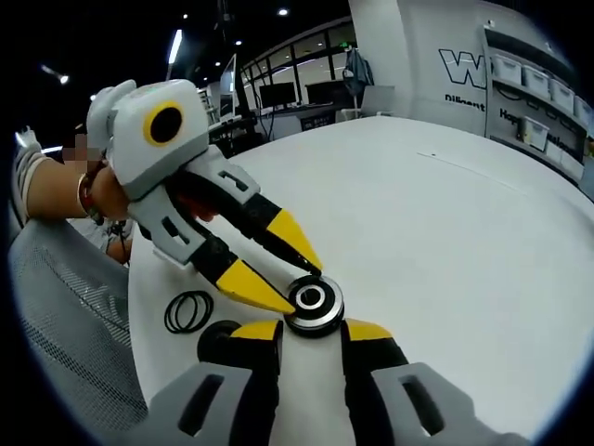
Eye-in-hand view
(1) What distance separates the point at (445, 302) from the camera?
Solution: ~11.4 centimetres.
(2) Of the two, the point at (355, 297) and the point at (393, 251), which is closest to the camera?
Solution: The point at (355, 297).
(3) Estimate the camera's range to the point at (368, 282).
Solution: ~14.6 centimetres.
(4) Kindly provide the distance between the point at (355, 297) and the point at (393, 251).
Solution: ~6.0 centimetres.
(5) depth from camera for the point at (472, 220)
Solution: ~17.5 centimetres.
